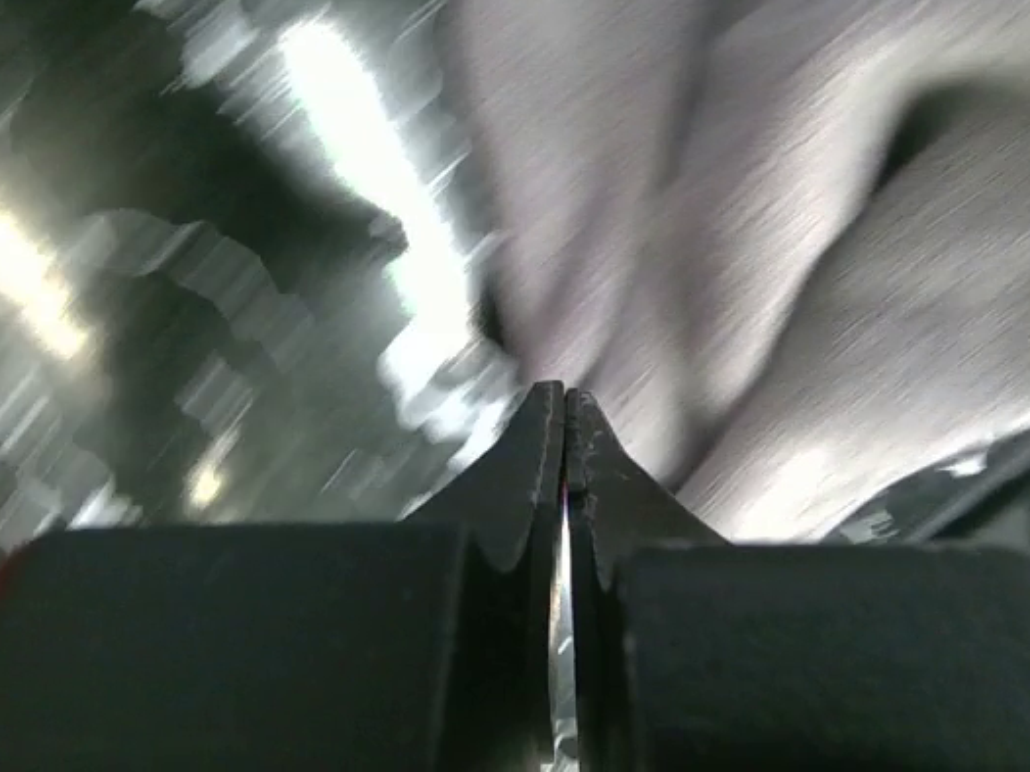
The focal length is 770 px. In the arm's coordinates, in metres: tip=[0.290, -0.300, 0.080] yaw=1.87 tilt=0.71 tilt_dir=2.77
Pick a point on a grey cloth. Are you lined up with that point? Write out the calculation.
Grey cloth: pixel (833, 104)
Spot straight below the gripper: (451, 307)
Error right in the image ~ 0.078 m
Error up in the image ~ 0.054 m
Image right, in the arm's axes = (cos(yaw), sin(yaw)) = (cos(1.87), sin(1.87)) = (-0.295, 0.956)
Image up, in the arm's axes = (-sin(yaw), cos(yaw)) = (-0.956, -0.295)
Move = error right * image right + error up * image up = 0.078 * (-0.295, 0.956) + 0.054 * (-0.956, -0.295) = (-0.075, 0.059) m
Goal = tip + move = (0.290, -0.300) + (-0.075, 0.059) = (0.215, -0.241) m
Distance to move = sqrt((-0.075)**2 + 0.059**2) = 0.095 m
Lined up (within 0.02 m)? 0.095 >= 0.02, so no
